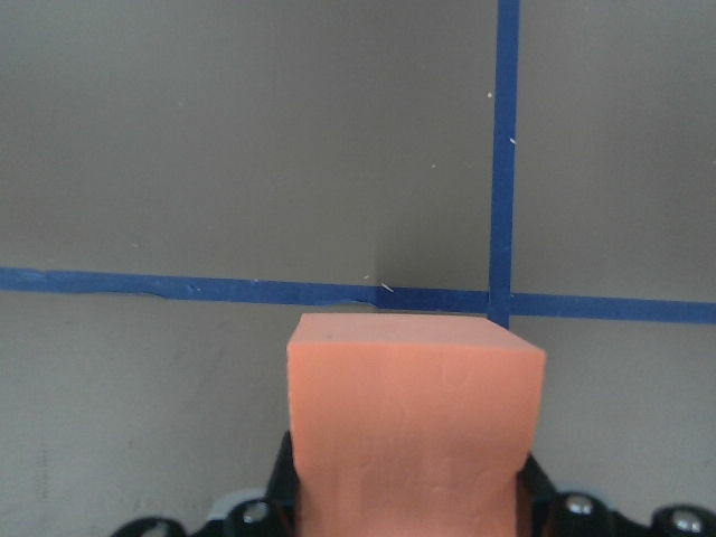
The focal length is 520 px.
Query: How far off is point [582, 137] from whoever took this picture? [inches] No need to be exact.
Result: 9
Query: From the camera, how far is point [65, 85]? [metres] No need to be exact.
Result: 0.22
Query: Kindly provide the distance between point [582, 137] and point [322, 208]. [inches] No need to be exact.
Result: 5
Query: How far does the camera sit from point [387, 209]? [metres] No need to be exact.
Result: 0.23
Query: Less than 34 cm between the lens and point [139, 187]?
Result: Yes.
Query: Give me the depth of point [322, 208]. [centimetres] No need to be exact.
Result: 22
